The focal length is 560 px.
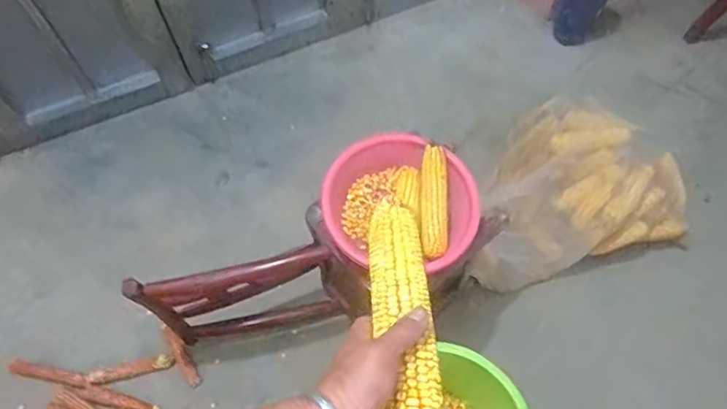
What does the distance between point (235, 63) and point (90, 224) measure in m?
0.63

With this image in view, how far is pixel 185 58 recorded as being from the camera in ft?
5.42

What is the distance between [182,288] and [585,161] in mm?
966

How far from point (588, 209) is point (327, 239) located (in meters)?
0.64

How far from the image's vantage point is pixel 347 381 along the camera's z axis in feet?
1.28

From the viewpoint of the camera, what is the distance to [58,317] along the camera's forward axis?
1369 millimetres

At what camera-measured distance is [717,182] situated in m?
1.60

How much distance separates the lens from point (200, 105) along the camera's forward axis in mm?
1696

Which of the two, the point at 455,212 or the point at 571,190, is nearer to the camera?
the point at 455,212

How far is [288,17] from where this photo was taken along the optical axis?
5.624ft

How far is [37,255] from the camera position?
4.656 ft

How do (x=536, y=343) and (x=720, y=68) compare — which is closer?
(x=536, y=343)

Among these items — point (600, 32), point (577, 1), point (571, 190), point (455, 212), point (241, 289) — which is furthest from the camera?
point (600, 32)

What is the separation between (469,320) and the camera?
1.41 metres

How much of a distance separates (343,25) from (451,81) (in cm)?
38.9

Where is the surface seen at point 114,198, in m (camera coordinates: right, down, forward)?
(-0.658, -0.016, 1.483)

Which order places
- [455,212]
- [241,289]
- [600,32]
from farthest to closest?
[600,32], [241,289], [455,212]

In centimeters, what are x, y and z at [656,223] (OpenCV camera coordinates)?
(70.0, 4.6, 134.2)

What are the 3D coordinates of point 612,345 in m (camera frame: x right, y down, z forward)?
(0.597, 0.337, 1.346)

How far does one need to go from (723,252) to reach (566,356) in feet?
1.95

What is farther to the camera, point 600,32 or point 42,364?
point 600,32

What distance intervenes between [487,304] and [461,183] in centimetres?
49.8

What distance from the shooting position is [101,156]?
1.54 m
